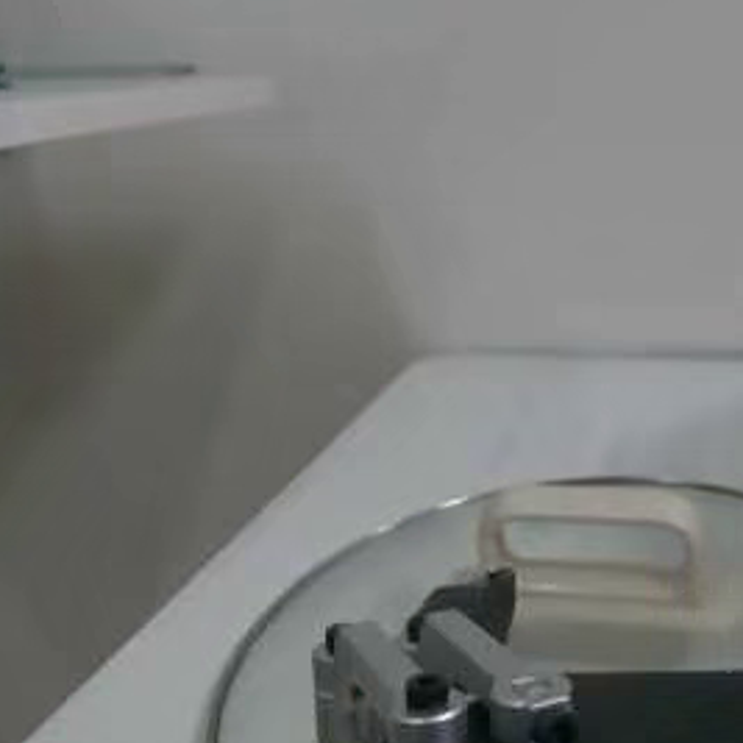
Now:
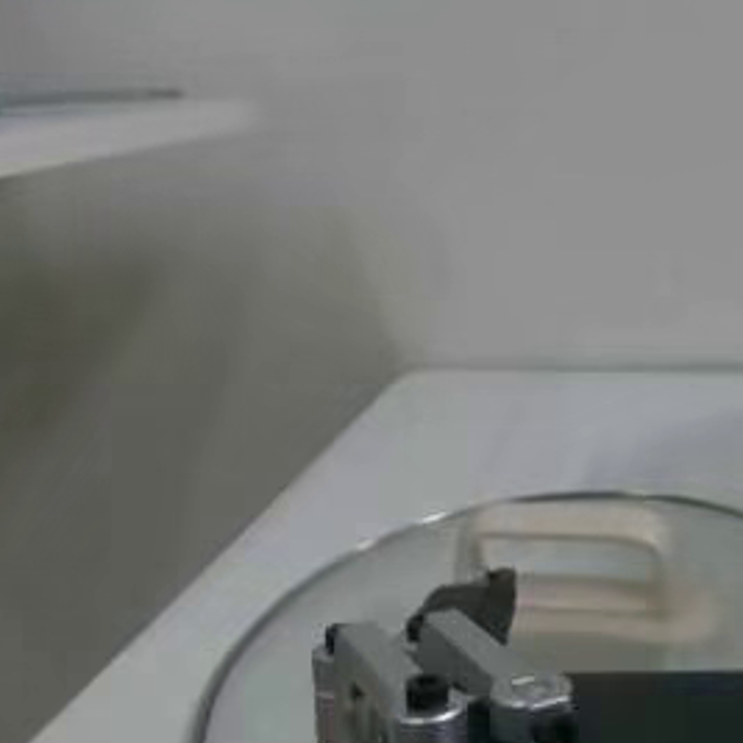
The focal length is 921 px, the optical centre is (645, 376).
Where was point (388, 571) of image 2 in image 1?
[408, 555]
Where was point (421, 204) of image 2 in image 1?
[437, 186]
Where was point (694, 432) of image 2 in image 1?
[714, 419]
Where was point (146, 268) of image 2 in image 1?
[157, 249]
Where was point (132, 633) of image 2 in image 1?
[141, 618]
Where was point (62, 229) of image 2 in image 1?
[73, 209]
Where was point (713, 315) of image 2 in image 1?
[732, 301]
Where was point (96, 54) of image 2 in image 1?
[108, 31]
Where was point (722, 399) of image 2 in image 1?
[741, 386]
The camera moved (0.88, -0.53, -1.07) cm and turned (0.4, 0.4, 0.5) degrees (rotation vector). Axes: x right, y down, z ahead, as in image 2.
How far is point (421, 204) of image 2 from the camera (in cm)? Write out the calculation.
In image 1: (437, 186)
Lens distortion: small
With the camera's turn undone = (437, 186) rotated by (-0.4, -0.4, -0.5) degrees = (429, 194)
Disparity in y = 194 - 204 = -10 px
Pixels from centre = 194 - 376 = -182 px
Depth = (focal length · move down - pixels from centre · move ahead) / disparity = (921 · (-0.53) - (-182) · (-1.07)) / (-10) = (-488.13 - 194.74) / (-10) = -682.87 / (-10) = 68.3 cm
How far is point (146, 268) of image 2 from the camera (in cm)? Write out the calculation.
In image 1: (157, 249)
Lens distortion: small
With the camera's turn undone = (157, 249) rotated by (-0.4, -0.4, -0.5) degrees = (148, 259)
Disparity in y = 259 - 268 = -9 px, too small to triangulate
Depth ≈ 71.9 cm
